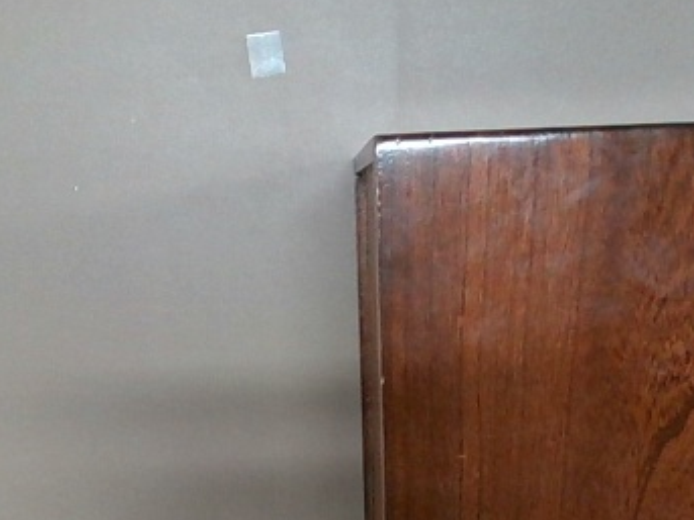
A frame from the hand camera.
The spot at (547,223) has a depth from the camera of 364 mm.
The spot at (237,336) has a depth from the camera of 567 mm.
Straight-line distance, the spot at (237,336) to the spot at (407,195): 248 mm.
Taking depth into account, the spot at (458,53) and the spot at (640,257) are 247 mm apart.
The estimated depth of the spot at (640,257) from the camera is 367 mm.
